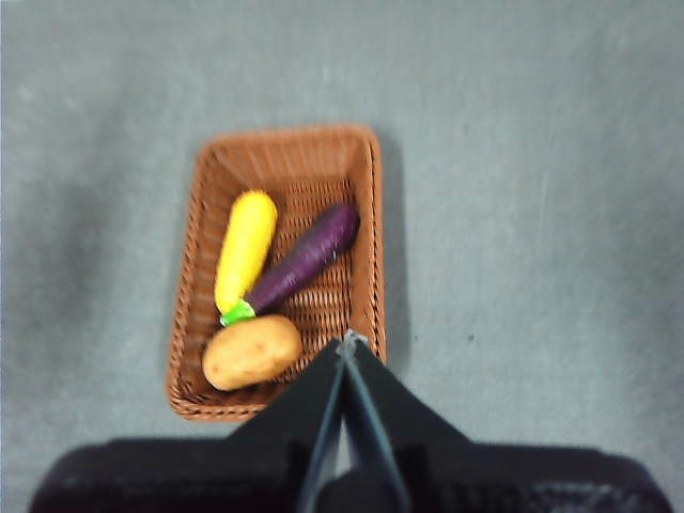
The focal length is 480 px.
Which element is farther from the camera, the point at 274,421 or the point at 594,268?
the point at 594,268

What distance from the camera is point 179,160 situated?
57.5cm

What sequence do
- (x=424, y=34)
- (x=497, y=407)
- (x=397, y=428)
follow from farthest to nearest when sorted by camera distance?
(x=424, y=34) > (x=497, y=407) > (x=397, y=428)

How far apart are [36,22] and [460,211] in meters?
0.655

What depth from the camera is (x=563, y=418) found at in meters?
0.437

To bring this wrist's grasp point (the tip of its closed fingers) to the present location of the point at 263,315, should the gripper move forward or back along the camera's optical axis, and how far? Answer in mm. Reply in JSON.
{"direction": "forward", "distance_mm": 314}

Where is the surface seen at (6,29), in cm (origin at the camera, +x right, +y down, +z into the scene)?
(-49.4, -32.5, 68.7)

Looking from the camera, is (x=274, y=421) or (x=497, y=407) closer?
(x=274, y=421)

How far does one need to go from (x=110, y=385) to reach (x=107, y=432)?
0.147 ft

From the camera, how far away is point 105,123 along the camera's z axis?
1.989ft

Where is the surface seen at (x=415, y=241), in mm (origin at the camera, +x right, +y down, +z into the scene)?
(69, -15, 510)

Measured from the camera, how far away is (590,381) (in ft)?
1.462

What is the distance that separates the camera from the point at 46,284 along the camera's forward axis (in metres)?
0.533

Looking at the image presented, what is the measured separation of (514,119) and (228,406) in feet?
1.407

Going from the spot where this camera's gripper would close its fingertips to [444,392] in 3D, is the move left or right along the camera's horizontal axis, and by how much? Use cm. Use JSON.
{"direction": "right", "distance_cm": 8.8}

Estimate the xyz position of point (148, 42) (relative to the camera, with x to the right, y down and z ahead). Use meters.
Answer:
(-0.272, -0.286, 0.650)

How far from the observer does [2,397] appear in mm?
492

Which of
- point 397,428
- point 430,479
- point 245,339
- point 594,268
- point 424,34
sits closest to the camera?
point 430,479

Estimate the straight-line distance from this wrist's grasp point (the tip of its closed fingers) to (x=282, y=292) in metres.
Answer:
0.322

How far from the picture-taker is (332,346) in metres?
0.121

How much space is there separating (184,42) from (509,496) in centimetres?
70.8

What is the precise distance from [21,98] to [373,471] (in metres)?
0.742

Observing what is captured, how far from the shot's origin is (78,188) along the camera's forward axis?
575 mm

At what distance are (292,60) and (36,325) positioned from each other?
1.398 feet

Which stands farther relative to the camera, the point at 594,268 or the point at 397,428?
the point at 594,268

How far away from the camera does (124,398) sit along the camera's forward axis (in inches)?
18.91

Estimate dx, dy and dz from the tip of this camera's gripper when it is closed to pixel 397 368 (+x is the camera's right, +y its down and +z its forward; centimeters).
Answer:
(4.5, 8.4, 33.2)
